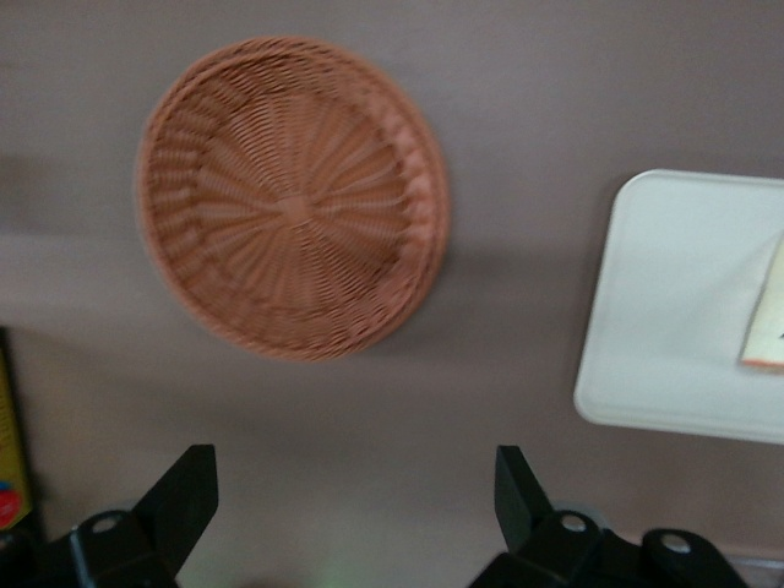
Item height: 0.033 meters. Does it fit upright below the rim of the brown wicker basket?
Yes.
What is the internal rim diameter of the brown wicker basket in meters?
0.274
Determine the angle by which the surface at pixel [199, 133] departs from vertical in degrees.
32
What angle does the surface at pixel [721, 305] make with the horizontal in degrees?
0
